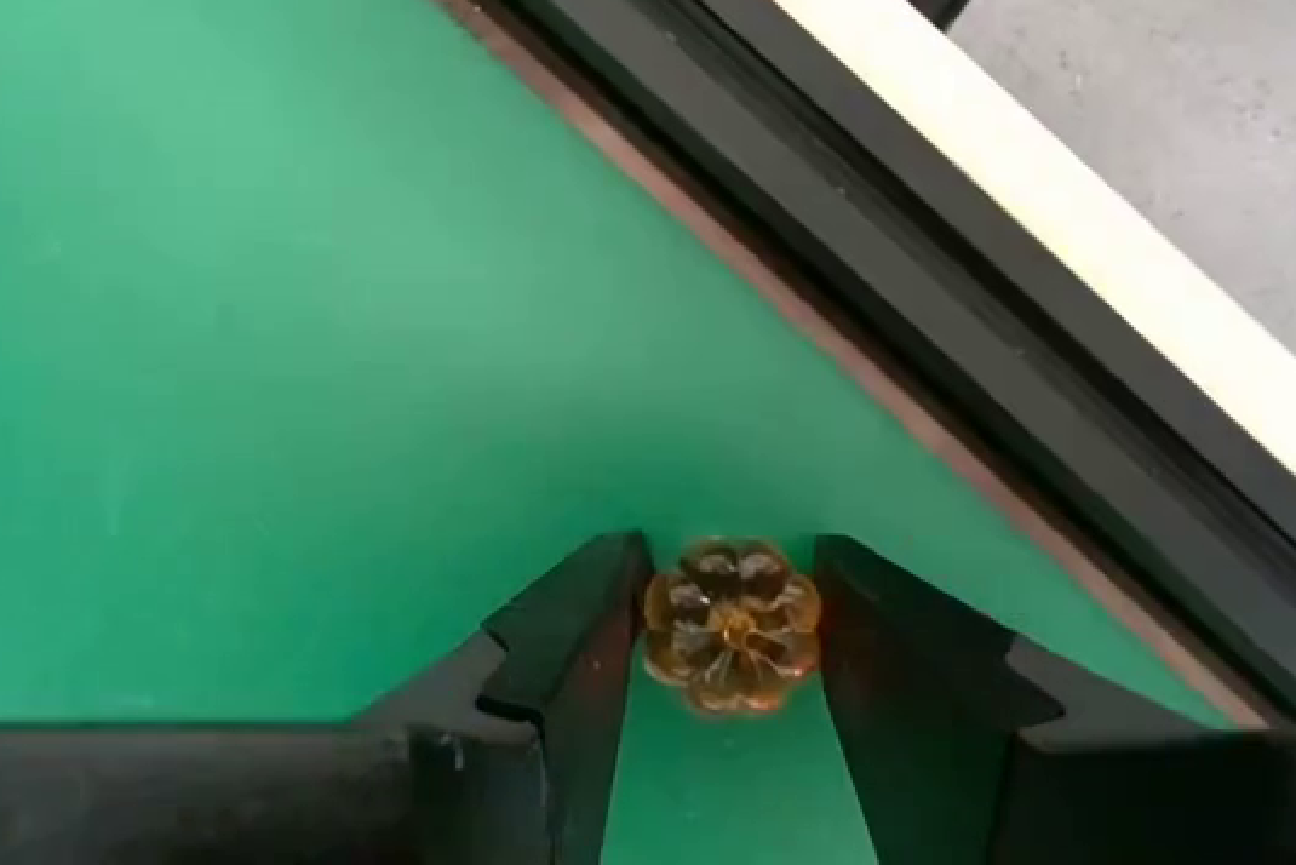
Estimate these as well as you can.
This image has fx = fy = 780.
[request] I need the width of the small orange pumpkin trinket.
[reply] 22 mm
